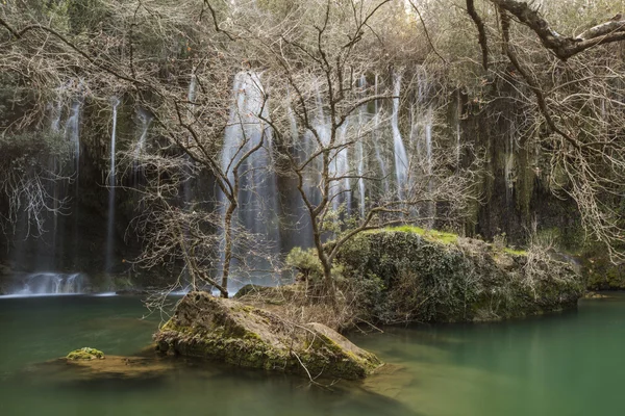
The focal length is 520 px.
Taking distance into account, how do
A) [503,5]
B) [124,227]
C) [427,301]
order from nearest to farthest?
[503,5] → [427,301] → [124,227]

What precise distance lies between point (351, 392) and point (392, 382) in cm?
67

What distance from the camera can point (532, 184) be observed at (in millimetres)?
15727

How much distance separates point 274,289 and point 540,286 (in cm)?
557

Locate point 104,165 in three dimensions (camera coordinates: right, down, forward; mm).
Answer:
(-5921, -1202, 14906)

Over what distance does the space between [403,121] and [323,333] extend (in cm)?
1102

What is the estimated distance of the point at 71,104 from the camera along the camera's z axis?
14289 millimetres

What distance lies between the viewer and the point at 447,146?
51.6 feet

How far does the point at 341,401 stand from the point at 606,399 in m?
3.03

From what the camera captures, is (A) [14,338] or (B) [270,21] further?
(B) [270,21]

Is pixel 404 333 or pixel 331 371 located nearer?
pixel 331 371

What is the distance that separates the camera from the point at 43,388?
18.9 feet

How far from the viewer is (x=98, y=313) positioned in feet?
37.3

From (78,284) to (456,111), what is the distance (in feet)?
41.3

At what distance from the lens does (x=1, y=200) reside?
14.8 metres

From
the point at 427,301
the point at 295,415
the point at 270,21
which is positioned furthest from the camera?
the point at 270,21

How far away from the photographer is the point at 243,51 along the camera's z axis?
39.0 feet

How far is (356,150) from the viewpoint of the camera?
14836 millimetres

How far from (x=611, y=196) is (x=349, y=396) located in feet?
38.6

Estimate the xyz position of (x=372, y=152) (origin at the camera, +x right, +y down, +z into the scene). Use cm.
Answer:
(176, -164, 1537)

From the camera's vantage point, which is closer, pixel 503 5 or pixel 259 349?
pixel 503 5

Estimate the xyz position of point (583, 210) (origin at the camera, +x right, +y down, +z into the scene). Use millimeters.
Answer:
(1929, 19, 3719)

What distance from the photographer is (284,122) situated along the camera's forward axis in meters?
10.2
